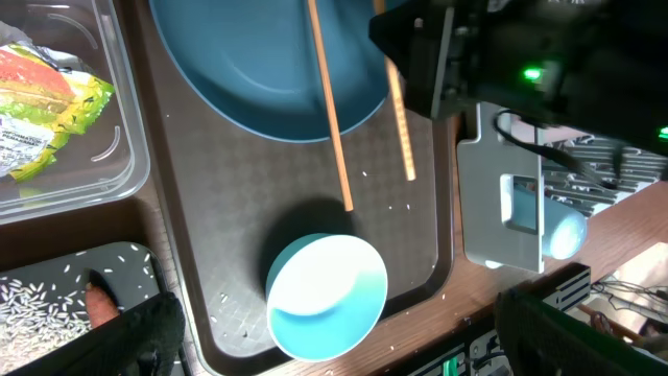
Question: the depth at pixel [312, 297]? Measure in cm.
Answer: Around 35cm.

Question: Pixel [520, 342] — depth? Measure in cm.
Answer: Estimated at 8cm.

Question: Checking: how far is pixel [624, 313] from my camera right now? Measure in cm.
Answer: The depth is 229cm.

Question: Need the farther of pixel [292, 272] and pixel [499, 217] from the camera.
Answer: Farther: pixel [499, 217]

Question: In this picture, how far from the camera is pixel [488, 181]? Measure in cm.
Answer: That's 38cm.

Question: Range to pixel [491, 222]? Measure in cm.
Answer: Estimated at 40cm.

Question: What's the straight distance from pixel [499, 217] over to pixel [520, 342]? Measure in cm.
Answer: roughly 34cm

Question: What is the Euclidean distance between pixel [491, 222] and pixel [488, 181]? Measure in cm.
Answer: approx 5cm

